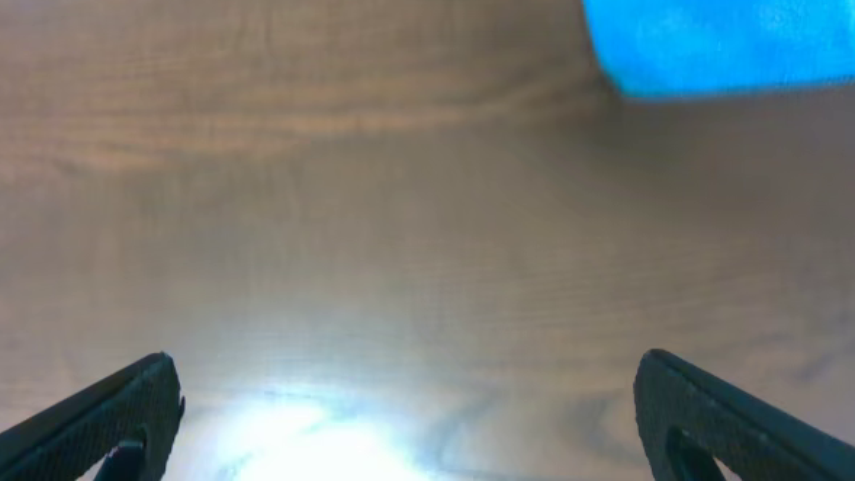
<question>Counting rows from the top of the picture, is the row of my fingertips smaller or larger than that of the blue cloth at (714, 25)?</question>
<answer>larger</answer>
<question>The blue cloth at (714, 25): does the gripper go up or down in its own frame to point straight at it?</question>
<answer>up</answer>
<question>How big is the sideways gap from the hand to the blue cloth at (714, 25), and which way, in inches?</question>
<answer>right by 8.2 inches</answer>
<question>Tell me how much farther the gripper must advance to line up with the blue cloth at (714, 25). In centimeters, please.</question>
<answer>around 26.6 centimeters</answer>
